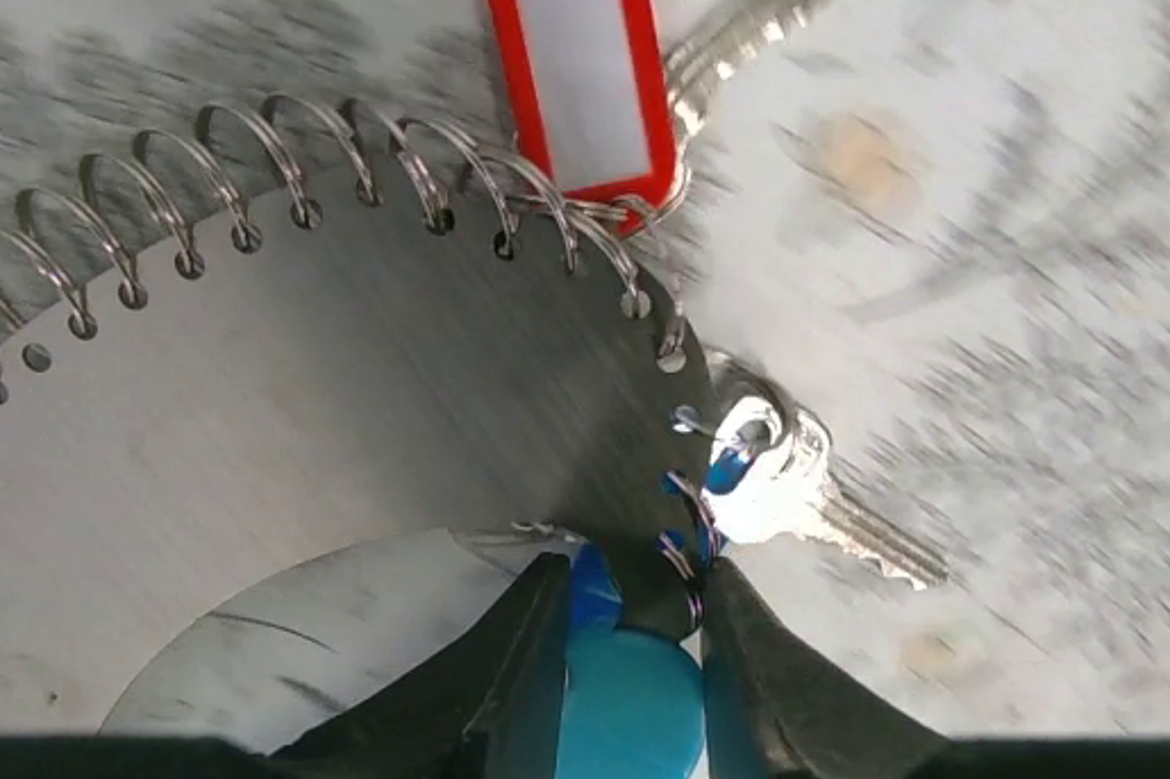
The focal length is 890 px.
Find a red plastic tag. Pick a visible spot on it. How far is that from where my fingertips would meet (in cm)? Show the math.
Where the fingertips would meet: pixel (630, 567), depth ≈ 14.9 cm
Red plastic tag: pixel (569, 1), depth ≈ 12.2 cm
Ahead = object depth − fingertip depth = 12.2 − 14.9 = -2.7 cm
Right of the fingertips ≈ -0.8 cm
Down from the fingertips ≈ -8.2 cm
Distance = √(ahead² + right² + down²) = √((-2.7)² + (-0.8)² + (-8.2)²) = 8.7 cm
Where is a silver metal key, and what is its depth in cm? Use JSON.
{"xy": [791, 491], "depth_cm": 15.0}
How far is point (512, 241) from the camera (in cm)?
12.5
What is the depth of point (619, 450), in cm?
13.3
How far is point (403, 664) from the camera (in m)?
0.16
